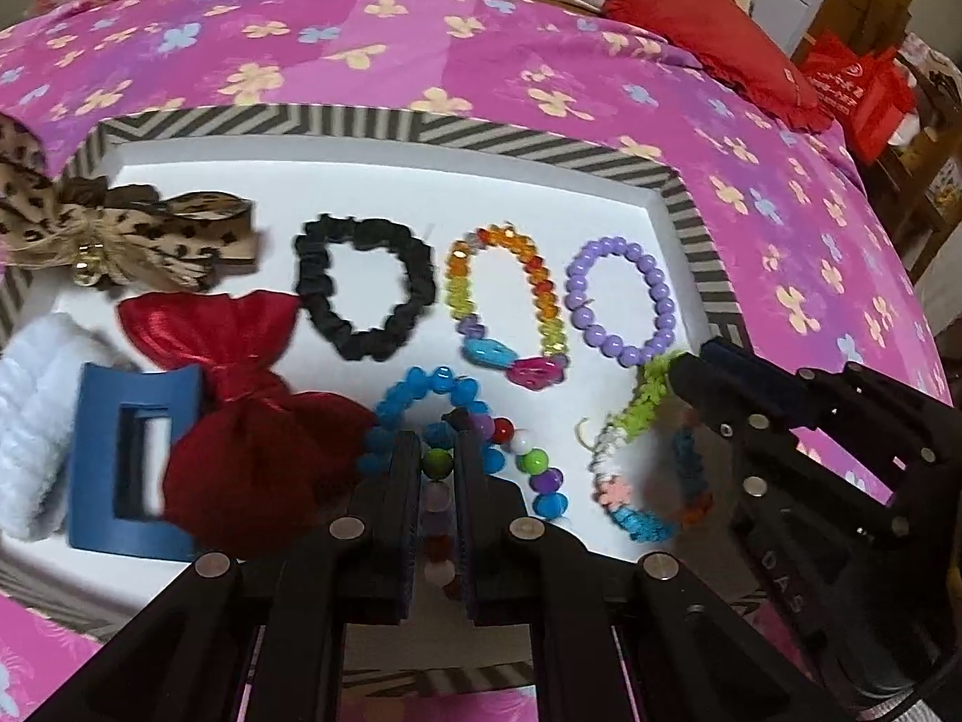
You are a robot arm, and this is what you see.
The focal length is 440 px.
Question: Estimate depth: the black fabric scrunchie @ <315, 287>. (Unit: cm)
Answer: approx. 16.7 cm

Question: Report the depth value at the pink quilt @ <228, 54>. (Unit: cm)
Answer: approx. 26.9 cm

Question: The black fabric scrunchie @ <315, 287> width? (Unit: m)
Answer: approx. 0.057 m

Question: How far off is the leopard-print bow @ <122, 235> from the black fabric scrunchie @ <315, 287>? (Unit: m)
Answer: approx. 0.085 m

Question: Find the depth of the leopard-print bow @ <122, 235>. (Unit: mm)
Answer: approx. 136 mm

